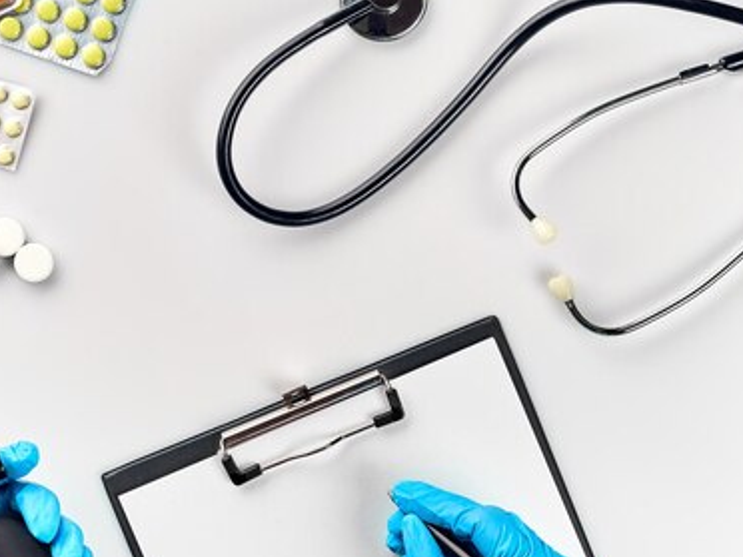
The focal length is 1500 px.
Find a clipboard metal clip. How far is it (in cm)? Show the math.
Position in the image: (304, 410)
Edge pixels: (222, 458), (394, 388)
Apparent span = sqrt((394 - 222)^2 + (458 - 388)^2) = 186 px
Real span: about 10.4 cm
Distance = focal length * real span / apparent span = 1500 * 10.4 / 186 = 83.9 cm
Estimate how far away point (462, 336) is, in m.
0.852
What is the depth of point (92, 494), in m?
0.841
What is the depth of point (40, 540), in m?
0.768
